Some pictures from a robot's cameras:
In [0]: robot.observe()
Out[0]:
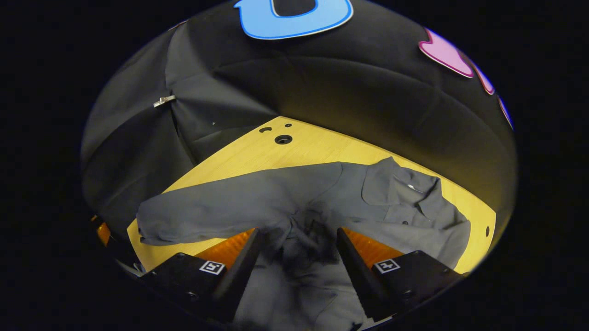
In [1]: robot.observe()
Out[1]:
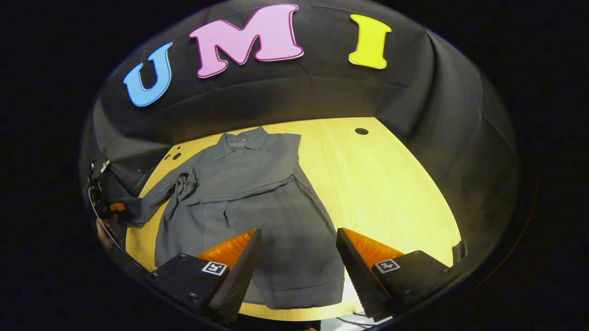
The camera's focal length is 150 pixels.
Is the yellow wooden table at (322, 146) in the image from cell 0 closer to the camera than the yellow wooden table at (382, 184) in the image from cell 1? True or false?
false
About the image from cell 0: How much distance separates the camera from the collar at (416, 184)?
roughly 27.0cm
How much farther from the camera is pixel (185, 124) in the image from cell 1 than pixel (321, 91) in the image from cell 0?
18.8cm
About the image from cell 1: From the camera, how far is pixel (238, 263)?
roughly 7.7cm
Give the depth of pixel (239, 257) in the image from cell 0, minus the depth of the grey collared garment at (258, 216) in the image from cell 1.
-21.6cm
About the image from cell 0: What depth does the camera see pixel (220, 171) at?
roughly 35.3cm
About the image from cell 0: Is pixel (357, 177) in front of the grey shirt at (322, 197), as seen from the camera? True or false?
false
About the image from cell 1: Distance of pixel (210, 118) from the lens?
roughly 53.2cm
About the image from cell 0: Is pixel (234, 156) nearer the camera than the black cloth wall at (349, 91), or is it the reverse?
the black cloth wall at (349, 91)
